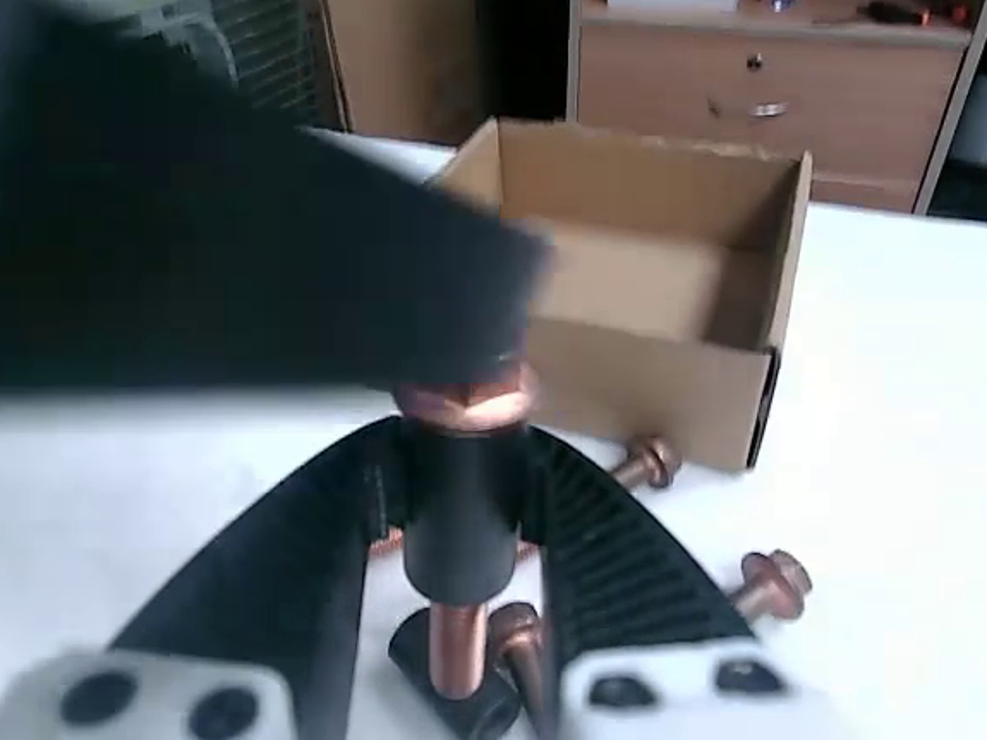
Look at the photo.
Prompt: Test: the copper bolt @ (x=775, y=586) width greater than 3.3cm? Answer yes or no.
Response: No

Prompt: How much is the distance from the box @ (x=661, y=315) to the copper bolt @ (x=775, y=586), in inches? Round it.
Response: About 6in.

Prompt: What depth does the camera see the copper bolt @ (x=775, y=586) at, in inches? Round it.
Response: Approximately 8in.

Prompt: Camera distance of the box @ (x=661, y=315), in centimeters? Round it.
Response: 33cm, roughly.

